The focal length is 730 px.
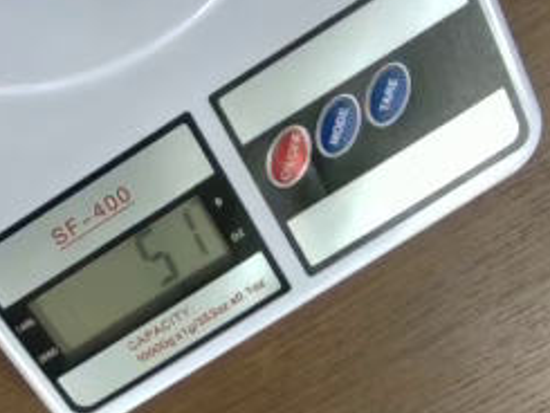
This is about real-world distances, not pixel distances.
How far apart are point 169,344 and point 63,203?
4.8 centimetres

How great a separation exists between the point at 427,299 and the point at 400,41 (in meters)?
0.077

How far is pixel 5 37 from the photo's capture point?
0.507 feet

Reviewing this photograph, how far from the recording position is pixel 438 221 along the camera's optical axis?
210 millimetres

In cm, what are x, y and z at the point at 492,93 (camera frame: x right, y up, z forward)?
(5.4, 2.8, 20.5)

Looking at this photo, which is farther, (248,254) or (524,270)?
(524,270)

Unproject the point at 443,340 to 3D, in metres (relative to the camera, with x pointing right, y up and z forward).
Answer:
(0.049, -0.041, 0.230)

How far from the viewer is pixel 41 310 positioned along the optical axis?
18.2 cm

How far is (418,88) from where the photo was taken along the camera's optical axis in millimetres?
199

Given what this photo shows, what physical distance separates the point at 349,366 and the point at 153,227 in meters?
0.078

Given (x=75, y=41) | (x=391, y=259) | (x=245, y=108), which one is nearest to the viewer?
(x=75, y=41)

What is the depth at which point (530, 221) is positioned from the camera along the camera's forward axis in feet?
0.760

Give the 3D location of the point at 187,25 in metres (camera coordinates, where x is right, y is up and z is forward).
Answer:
(-0.021, 0.043, 0.178)

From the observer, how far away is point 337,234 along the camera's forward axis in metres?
0.202

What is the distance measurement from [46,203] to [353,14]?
0.289ft

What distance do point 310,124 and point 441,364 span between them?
8.9 centimetres

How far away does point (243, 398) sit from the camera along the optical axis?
218mm

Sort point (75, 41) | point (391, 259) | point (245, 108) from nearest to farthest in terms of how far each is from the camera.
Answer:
point (75, 41), point (245, 108), point (391, 259)

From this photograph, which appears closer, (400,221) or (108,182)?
(108,182)

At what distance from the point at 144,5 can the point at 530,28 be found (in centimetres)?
11.4

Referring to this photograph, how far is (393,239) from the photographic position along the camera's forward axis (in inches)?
8.14

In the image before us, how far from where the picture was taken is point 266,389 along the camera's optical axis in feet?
0.720

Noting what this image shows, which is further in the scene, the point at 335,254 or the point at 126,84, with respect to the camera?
the point at 335,254
